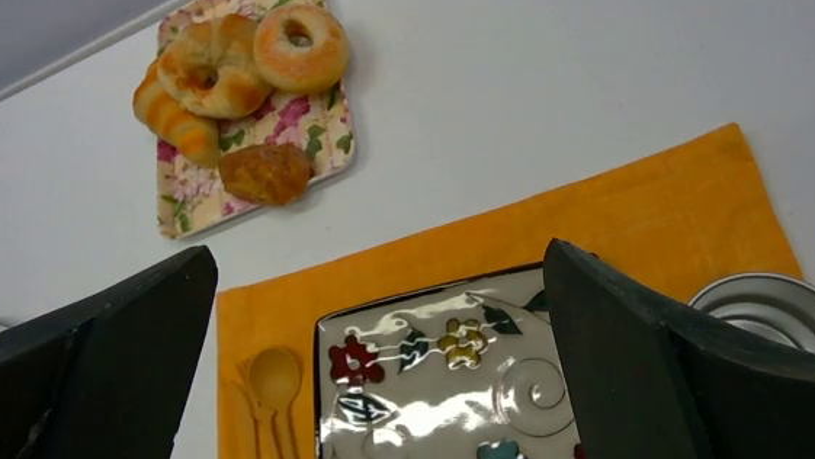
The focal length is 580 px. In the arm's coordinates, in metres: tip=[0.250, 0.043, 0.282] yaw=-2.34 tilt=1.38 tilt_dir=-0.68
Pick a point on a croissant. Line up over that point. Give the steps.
Croissant: pixel (189, 132)
Going straight down, the gripper lands at: (559, 389)
Gap right in the picture ≈ -0.301 m
Gap up in the picture ≈ 0.243 m
Picture right, in the arm's axes = (cos(yaw), sin(yaw)) = (cos(-2.34), sin(-2.34)) = (-0.696, -0.718)
Picture up, in the arm's axes = (-sin(yaw), cos(yaw)) = (0.718, -0.696)
Move = gap right × picture right + gap up × picture up = -0.301 × (-0.696, -0.718) + 0.243 × (0.718, -0.696) = (0.384, 0.047) m
Goal = tip + move = (0.250, 0.043) + (0.384, 0.047) = (0.634, 0.090) m
Length of the move = √(0.384² + 0.047²) = 0.387 m
Already lined up (within 0.02 m)? 0.387 ≥ 0.02, so no
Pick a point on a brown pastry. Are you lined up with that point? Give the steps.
Brown pastry: pixel (265, 173)
Going straight down, the gripper lands at: (559, 389)
Gap right in the picture ≈ -0.206 m
Gap up in the picture ≈ 0.177 m
Picture right, in the arm's axes = (cos(yaw), sin(yaw)) = (cos(-2.34), sin(-2.34)) = (-0.696, -0.718)
Picture up, in the arm's axes = (-sin(yaw), cos(yaw)) = (0.718, -0.696)
Move = gap right × picture right + gap up × picture up = -0.206 × (-0.696, -0.718) + 0.177 × (0.718, -0.696) = (0.270, 0.025) m
Goal = tip + move = (0.250, 0.043) + (0.270, 0.025) = (0.520, 0.068) m
Length of the move = √(0.270² + 0.025²) = 0.271 m
Lined up (within 0.02 m)? 0.271 ≥ 0.02, so no
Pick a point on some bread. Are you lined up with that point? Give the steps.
Bread: pixel (299, 42)
Going straight down, the gripper lands at: (559, 389)
Gap right in the picture ≈ -0.191 m
Gap up in the picture ≈ 0.320 m
Picture right, in the arm's axes = (cos(yaw), sin(yaw)) = (cos(-2.34), sin(-2.34)) = (-0.696, -0.718)
Picture up, in the arm's axes = (-sin(yaw), cos(yaw)) = (0.718, -0.696)
Move = gap right × picture right + gap up × picture up = -0.191 × (-0.696, -0.718) + 0.320 × (0.718, -0.696) = (0.363, -0.086) m
Goal = tip + move = (0.250, 0.043) + (0.363, -0.086) = (0.613, -0.043) m
Length of the move = √(0.363² + (-0.086)²) = 0.373 m
Lined up (within 0.02 m)? 0.373 ≥ 0.02, so no
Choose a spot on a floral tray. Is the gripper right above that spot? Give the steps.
Floral tray: pixel (193, 202)
Going straight down, the gripper lands at: (559, 389)
Gap right in the picture ≈ -0.318 m
Gap up in the picture ≈ 0.190 m
Picture right, in the arm's axes = (cos(yaw), sin(yaw)) = (cos(-2.34), sin(-2.34)) = (-0.696, -0.718)
Picture up, in the arm's axes = (-sin(yaw), cos(yaw)) = (0.718, -0.696)
Move = gap right × picture right + gap up × picture up = -0.318 × (-0.696, -0.718) + 0.190 × (0.718, -0.696) = (0.358, 0.096) m
Goal = tip + move = (0.250, 0.043) + (0.358, 0.096) = (0.608, 0.139) m
Length of the move = √(0.358² + 0.096²) = 0.371 m
Lined up (within 0.02 m)? 0.371 ≥ 0.02, so no
